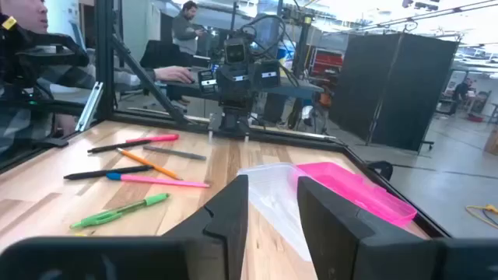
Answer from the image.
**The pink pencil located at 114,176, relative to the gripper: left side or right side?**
Left for the pink pencil located at 114,176.

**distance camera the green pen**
Somewhere near 34.8 centimeters.

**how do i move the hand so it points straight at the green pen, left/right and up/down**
20.1 centimeters left and 16.1 centimeters down should do it.

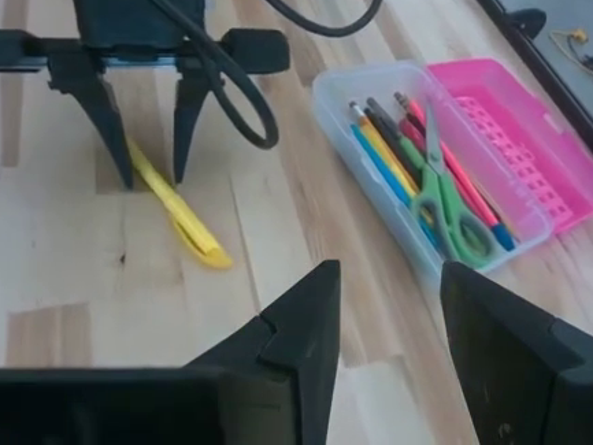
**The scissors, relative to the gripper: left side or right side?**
Right for the scissors.

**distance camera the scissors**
Somewhere near 36.0 centimeters.

